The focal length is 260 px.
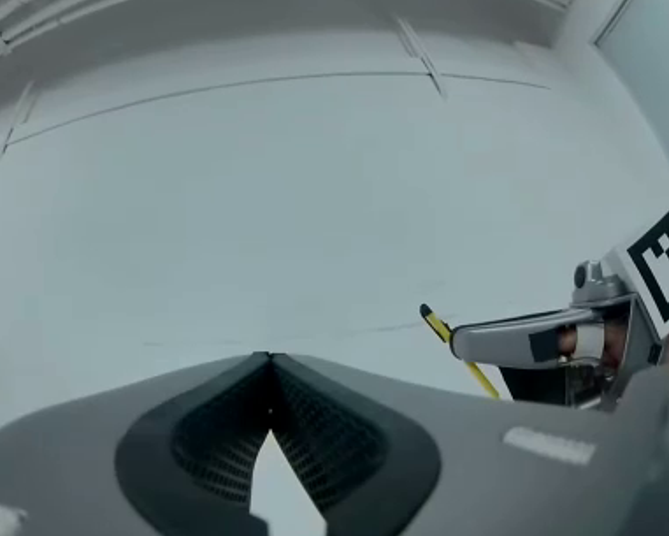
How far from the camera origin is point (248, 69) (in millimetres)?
960

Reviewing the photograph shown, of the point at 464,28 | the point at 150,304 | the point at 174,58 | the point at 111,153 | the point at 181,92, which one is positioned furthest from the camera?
the point at 464,28

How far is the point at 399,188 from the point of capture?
0.929 meters

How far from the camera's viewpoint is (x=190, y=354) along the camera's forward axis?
69.9cm

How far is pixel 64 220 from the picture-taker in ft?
2.254

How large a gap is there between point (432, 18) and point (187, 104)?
1651 millimetres

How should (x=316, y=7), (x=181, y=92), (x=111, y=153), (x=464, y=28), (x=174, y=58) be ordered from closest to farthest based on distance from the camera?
1. (x=111, y=153)
2. (x=181, y=92)
3. (x=174, y=58)
4. (x=316, y=7)
5. (x=464, y=28)

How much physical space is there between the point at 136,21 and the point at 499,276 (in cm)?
248.3

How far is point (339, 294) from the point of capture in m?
0.815

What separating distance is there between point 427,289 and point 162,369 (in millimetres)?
855

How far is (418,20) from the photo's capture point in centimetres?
126.3

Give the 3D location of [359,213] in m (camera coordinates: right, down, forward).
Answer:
(0.085, -0.180, 0.883)

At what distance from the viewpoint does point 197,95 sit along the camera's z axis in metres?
0.894

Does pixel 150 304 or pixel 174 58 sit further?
pixel 174 58

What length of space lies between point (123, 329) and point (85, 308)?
18.4 centimetres

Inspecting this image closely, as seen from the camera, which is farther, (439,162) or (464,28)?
(464,28)

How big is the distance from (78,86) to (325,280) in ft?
5.683

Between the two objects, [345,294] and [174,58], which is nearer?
[345,294]

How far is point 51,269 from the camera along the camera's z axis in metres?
0.644

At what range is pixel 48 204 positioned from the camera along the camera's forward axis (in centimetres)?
68.0

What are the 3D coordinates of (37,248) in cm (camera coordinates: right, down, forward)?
(-116.0, -3.6, 64.1)

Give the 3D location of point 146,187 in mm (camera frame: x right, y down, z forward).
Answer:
(-682, -290, 779)

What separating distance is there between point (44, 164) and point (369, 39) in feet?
5.989
